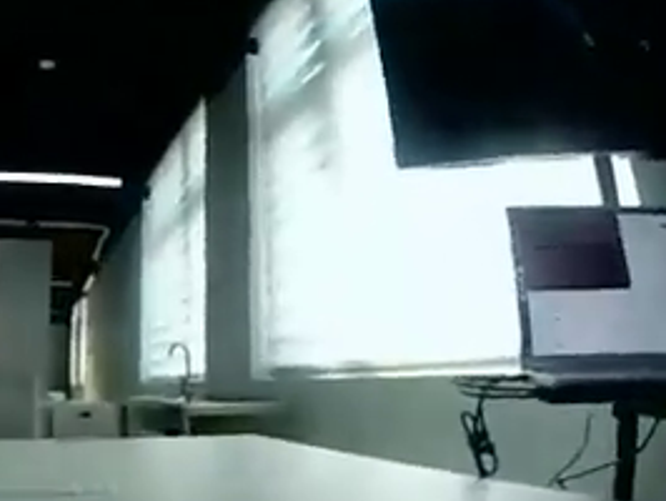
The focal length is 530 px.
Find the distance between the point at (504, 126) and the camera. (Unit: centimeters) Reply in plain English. The estimated depth of the point at (504, 126) from the camera is 72.8cm.
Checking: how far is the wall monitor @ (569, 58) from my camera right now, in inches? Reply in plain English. From the lens, the wall monitor @ (569, 58) is about 27.5in away.
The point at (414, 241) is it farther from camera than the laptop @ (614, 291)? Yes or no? yes
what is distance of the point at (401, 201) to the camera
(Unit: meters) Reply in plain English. The estimated depth of the point at (401, 201) from the camera is 1.632m.
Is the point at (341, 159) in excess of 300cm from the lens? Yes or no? no
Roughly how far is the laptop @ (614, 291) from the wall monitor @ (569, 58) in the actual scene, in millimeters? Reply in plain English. The distance of the laptop @ (614, 291) from the wall monitor @ (569, 58) is about 334mm.
